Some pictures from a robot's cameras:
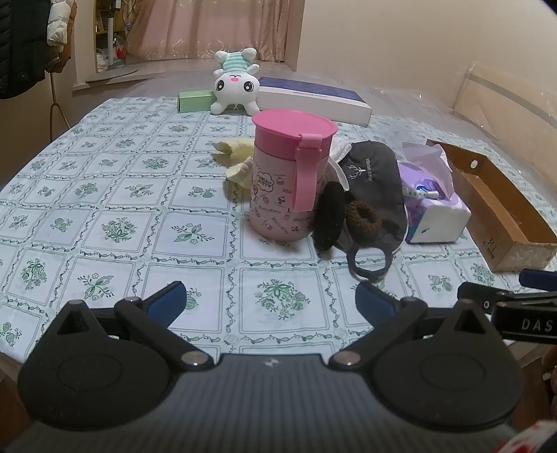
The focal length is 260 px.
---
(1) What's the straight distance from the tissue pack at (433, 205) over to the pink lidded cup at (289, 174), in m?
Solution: 0.194 metres.
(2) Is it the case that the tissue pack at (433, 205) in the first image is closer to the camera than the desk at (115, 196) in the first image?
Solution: Yep.
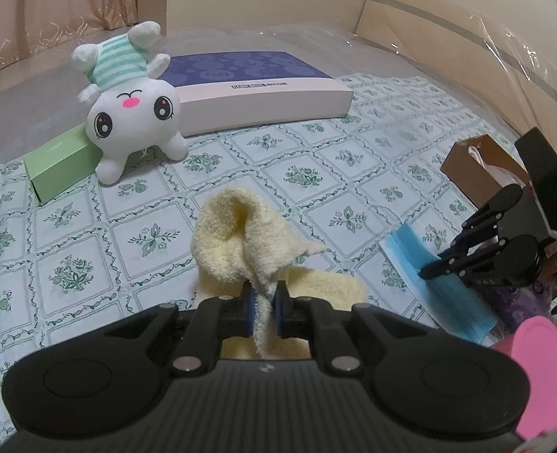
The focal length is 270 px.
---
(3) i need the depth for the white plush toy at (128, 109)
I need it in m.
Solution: 0.248 metres.
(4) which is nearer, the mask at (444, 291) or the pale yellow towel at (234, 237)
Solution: The pale yellow towel.
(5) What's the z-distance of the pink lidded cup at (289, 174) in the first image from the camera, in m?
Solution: 0.260 metres.
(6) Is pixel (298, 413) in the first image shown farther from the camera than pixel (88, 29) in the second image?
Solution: Nope.
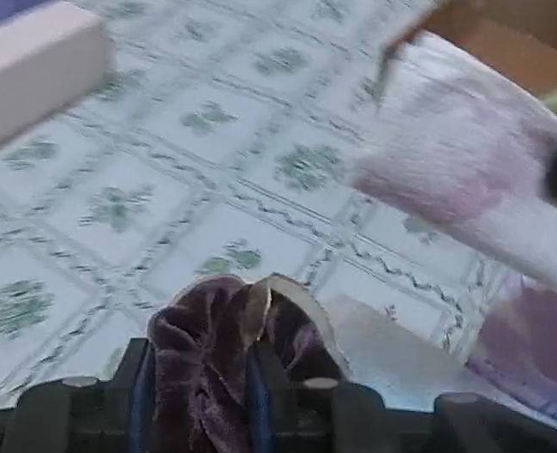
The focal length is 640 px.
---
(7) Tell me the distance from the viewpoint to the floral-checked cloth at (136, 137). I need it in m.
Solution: 0.446 metres.
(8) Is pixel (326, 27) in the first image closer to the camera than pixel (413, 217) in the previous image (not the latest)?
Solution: Nope.
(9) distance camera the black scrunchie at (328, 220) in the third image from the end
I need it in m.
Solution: 0.286 metres.
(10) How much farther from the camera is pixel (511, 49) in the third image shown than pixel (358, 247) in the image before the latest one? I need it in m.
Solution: 0.248 metres.
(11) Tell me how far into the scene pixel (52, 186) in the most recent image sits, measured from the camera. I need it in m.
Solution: 0.413 metres.
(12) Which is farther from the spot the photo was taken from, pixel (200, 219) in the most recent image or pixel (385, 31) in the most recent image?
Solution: Pixel (385, 31) in the most recent image.
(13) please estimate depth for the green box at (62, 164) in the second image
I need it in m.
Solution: 0.254 metres.
